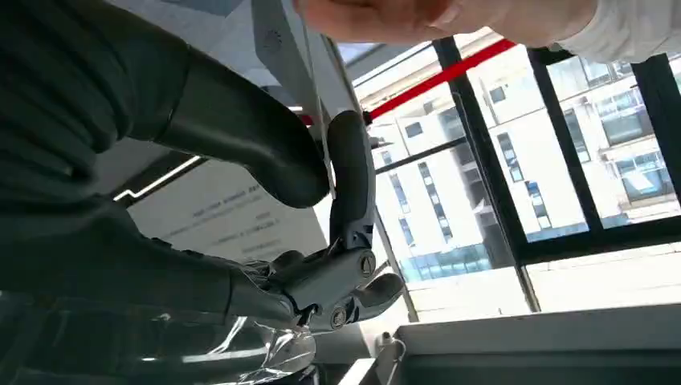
The distance from the camera to point column 566, row 98 is 2.94 m.
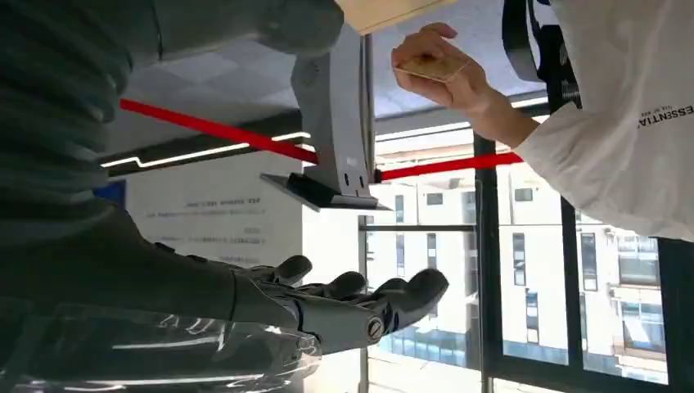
The distance from the camera to point column 444, row 215 is 3.66 m.
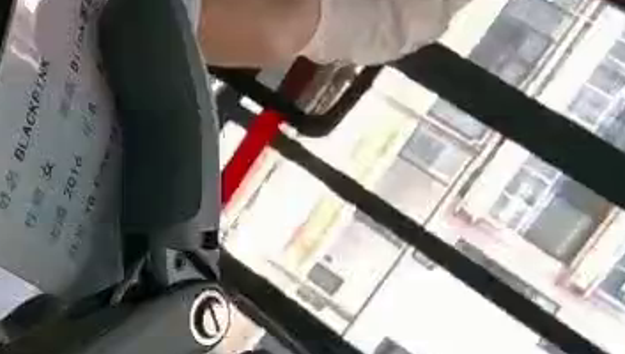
The distance from the camera to point column 443, row 347 is 3.50 m.
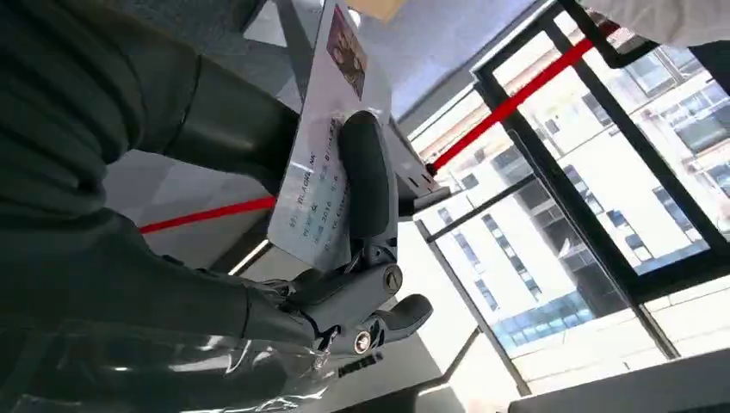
The distance from the camera to point column 505, row 65 is 3.40 m.
